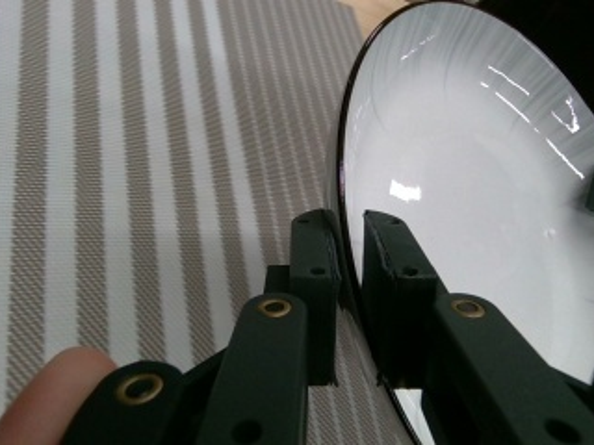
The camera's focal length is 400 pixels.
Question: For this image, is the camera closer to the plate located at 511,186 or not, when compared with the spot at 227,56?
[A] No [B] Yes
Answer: B

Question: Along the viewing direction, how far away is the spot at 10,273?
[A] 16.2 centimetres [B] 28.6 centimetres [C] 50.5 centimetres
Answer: A

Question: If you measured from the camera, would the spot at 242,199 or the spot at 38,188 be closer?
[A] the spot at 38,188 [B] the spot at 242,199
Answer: A

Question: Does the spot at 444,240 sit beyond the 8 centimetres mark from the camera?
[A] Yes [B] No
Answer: A

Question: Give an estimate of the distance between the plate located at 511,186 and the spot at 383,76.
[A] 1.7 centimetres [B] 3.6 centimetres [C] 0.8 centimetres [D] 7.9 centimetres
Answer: D

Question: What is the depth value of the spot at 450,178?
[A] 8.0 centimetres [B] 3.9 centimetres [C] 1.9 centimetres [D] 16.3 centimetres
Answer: D

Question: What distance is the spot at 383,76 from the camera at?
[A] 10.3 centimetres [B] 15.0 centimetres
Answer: B

